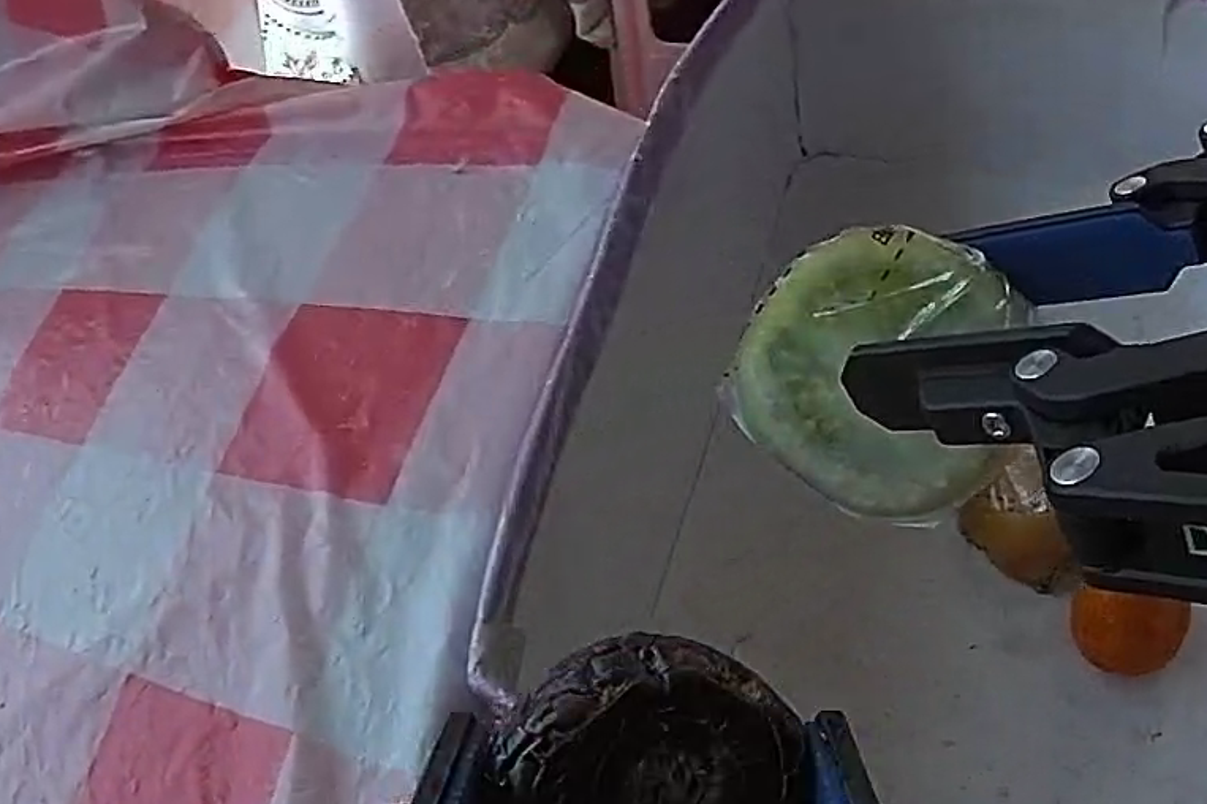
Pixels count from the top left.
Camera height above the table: 182 millimeters
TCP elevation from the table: 53 millimeters
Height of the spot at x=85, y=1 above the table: 62 millimeters
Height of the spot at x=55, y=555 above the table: 0 millimeters
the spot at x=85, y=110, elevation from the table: 26 millimeters
